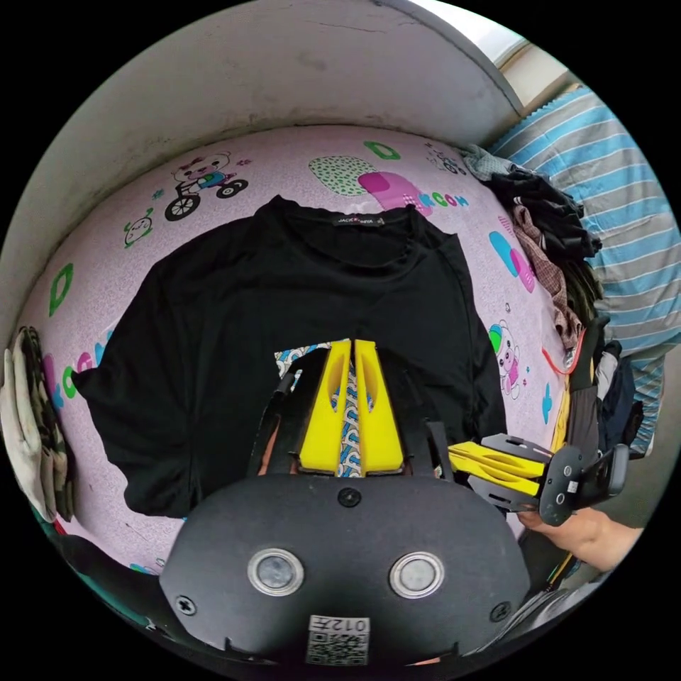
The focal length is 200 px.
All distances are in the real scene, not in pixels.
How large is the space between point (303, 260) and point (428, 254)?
0.581 feet

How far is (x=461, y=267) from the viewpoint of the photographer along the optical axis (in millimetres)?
273

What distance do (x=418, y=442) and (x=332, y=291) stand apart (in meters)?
0.181

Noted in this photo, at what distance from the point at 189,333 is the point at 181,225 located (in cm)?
16.2

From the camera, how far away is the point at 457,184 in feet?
1.287

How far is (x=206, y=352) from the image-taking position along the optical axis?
0.549 feet

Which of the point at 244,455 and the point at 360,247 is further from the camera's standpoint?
the point at 360,247

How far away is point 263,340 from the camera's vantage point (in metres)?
0.188

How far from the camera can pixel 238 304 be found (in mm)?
186

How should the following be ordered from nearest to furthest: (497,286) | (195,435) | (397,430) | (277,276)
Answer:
(397,430)
(195,435)
(277,276)
(497,286)

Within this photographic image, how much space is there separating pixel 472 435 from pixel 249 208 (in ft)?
1.441

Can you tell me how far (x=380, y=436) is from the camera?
0.069 metres

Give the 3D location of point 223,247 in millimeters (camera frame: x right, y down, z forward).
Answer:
(-134, -110, 185)

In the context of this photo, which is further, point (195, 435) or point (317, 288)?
point (317, 288)

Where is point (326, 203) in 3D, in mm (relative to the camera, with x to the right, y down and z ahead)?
(-22, -205, 246)

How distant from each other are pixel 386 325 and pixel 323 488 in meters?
0.194

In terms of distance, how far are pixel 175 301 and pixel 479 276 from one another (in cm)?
46.7

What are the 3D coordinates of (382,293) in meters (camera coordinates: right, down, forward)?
(0.048, -0.062, 0.229)

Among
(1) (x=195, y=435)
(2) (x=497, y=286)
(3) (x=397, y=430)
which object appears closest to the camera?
(3) (x=397, y=430)

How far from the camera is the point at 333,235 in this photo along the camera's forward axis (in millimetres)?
229

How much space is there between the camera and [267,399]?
0.179 m

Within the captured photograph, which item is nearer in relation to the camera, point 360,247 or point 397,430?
point 397,430

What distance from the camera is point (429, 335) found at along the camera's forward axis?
235 millimetres
